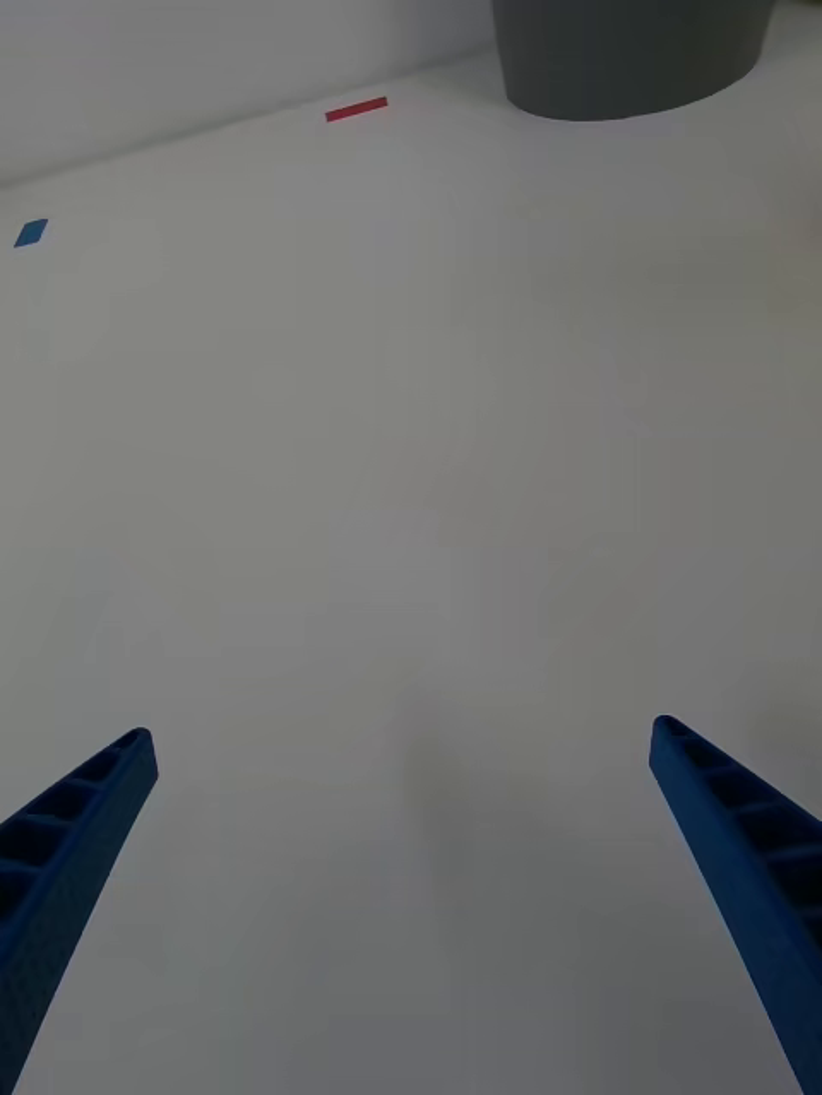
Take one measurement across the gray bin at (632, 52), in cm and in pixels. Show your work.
Real size ≈ 14.8 cm
Edge pixels: (500, 60), (756, 60)
Size in the image = 756 - 500 = 256 px
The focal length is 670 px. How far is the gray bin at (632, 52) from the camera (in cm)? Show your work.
Distance = focal length × real size / size in the image = 670 × 14.8 / 256 = 38.7 cm
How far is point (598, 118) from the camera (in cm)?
39.3
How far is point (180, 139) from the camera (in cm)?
50.9
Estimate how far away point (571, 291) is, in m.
0.296
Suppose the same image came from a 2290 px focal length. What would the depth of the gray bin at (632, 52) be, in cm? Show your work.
Distance = focal length × real size / size in the image = 2290 × 14.8 / 256 = 132.4 cm
